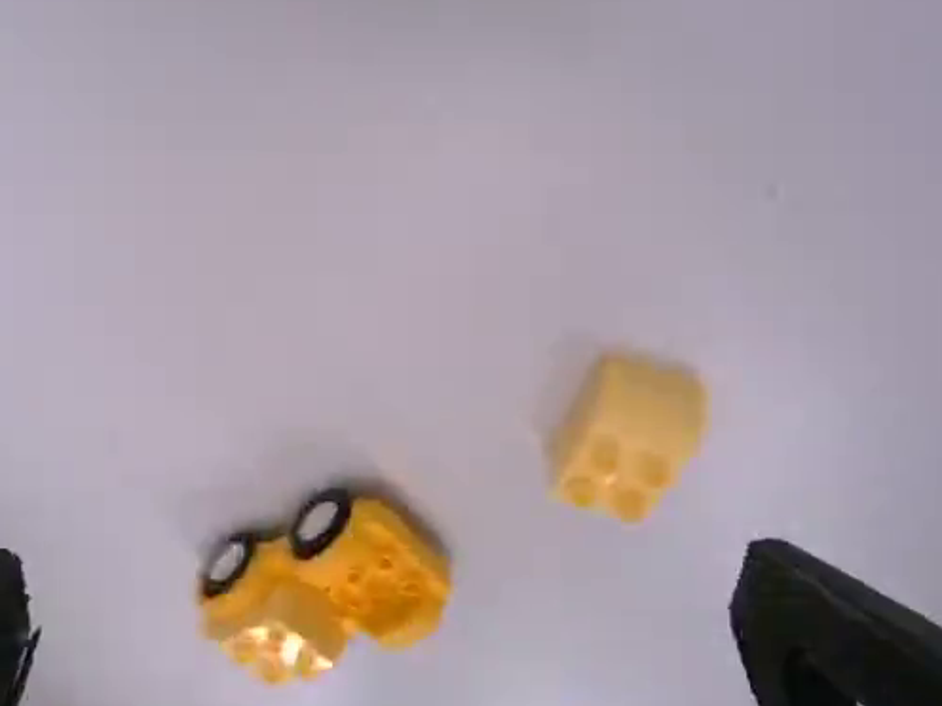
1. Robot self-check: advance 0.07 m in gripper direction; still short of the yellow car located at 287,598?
yes
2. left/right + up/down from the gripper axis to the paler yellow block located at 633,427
Move 74 mm right and 54 mm down.
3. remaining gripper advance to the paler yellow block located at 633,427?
The paler yellow block located at 633,427: 115 mm.
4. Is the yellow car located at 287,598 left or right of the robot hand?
Left, judging by the image.
